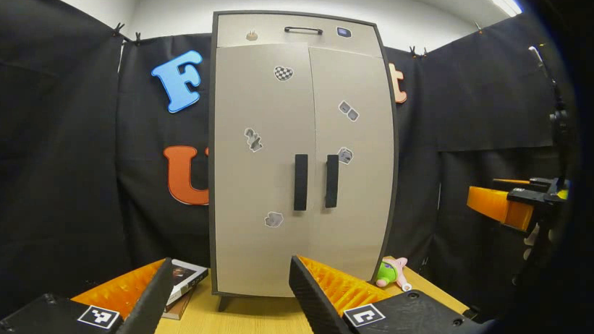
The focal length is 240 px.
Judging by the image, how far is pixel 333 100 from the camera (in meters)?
0.555

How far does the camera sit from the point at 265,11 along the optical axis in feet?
1.779

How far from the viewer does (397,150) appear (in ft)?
2.092

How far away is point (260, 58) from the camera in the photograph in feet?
1.592

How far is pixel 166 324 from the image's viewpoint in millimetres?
513

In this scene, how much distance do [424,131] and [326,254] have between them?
43.70 inches

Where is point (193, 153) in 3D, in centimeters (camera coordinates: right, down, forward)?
(-46.5, -6.9, 96.8)

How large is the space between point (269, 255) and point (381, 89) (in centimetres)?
59.5

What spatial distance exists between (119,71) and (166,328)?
1.290m

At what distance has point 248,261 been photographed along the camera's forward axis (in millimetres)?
555

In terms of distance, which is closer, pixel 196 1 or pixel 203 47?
pixel 203 47

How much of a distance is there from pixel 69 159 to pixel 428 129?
6.073 feet

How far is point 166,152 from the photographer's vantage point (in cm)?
92.5

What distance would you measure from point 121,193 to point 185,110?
558 millimetres

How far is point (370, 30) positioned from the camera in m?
0.612

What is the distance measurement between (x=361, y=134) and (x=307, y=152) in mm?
176

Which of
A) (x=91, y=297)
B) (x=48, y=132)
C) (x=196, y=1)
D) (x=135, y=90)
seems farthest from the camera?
(x=196, y=1)

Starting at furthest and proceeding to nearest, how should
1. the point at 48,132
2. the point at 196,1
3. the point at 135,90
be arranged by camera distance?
the point at 196,1 > the point at 135,90 > the point at 48,132

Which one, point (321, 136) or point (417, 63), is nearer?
point (321, 136)

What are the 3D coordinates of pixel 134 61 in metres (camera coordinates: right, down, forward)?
(-0.770, -0.613, 0.822)

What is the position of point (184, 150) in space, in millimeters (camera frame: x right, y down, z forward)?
(-503, -87, 953)

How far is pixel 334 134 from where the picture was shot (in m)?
0.561
